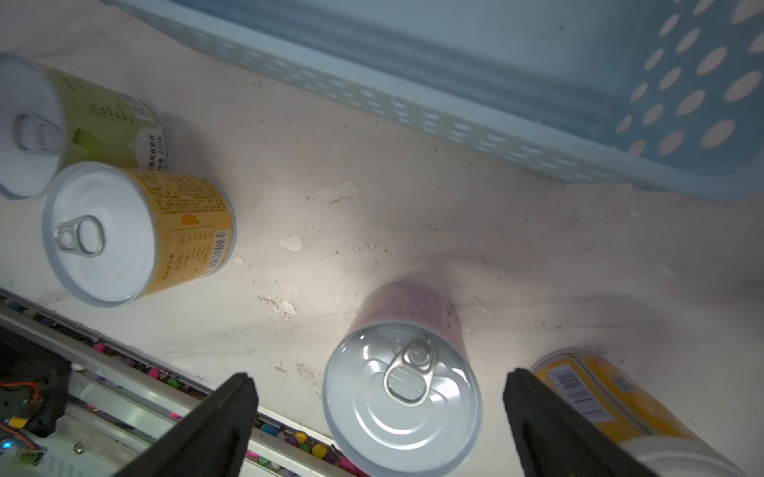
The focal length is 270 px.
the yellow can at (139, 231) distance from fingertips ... 144 millimetres.
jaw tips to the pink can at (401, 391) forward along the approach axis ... 19 millimetres.
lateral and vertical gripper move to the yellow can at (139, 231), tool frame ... 127 millimetres left, then 25 millimetres up.
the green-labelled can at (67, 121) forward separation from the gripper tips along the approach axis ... 89 millimetres.
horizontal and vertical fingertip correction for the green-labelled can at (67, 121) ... 168 millimetres left, then 73 millimetres up.
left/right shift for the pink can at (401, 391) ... 11 millimetres right.
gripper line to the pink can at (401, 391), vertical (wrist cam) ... 31 millimetres down.
